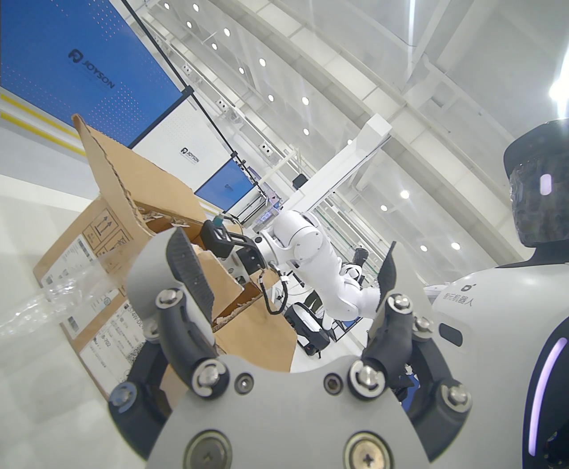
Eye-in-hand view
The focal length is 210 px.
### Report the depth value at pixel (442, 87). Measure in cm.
Close to 391.5 cm.

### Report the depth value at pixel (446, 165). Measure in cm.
Close to 436.9 cm.

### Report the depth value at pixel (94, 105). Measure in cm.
Close to 171.5 cm.

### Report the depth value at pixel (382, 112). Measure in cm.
Close to 455.8 cm.

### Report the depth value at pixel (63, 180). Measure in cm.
Close to 142.8 cm.

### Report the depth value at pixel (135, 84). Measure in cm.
Close to 180.3 cm.

